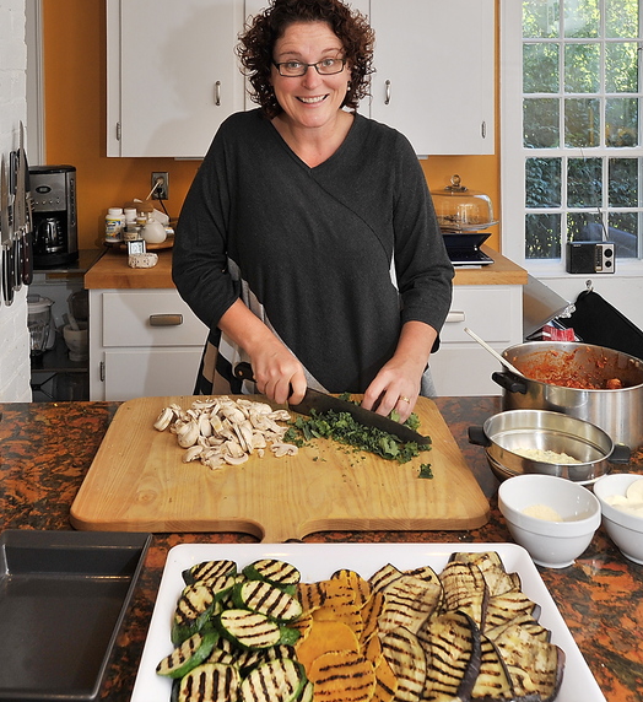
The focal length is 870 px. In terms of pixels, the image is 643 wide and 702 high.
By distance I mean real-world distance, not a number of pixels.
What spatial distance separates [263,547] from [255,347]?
715 mm

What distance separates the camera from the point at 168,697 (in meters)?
0.86

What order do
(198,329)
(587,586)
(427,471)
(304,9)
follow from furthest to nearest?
1. (198,329)
2. (304,9)
3. (427,471)
4. (587,586)

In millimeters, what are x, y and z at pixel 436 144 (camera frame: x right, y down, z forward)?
(445, -801, 3390)

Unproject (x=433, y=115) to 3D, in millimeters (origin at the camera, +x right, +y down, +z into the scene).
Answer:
(431, -902, 3359)

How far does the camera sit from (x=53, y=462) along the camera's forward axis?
1510 millimetres

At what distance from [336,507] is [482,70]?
249 centimetres

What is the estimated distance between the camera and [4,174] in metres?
1.87

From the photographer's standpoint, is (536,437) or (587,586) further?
(536,437)

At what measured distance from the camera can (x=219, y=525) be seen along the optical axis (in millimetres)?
1277

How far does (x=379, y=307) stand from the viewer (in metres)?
2.01

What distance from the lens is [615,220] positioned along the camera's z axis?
3.88 meters

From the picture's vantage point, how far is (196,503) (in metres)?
1.32

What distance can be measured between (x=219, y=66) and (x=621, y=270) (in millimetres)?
1925

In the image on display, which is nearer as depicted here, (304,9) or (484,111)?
(304,9)

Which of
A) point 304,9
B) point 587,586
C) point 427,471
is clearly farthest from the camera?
point 304,9

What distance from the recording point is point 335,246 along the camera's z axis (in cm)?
197

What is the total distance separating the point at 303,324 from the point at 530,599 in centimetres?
108

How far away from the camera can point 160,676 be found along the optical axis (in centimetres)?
88

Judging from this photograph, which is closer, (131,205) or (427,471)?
(427,471)

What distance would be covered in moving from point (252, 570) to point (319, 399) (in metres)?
0.63

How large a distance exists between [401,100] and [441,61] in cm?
20

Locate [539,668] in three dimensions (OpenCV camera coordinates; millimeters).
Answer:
(223, 324, 890)
